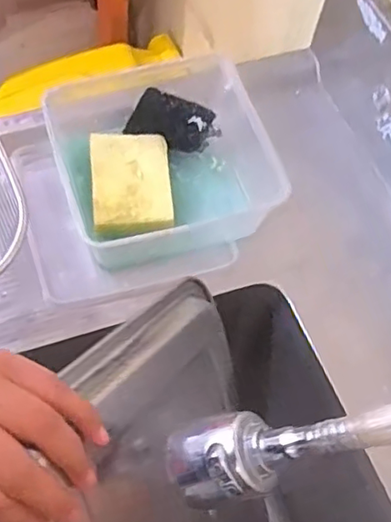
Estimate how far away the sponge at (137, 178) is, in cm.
56.7
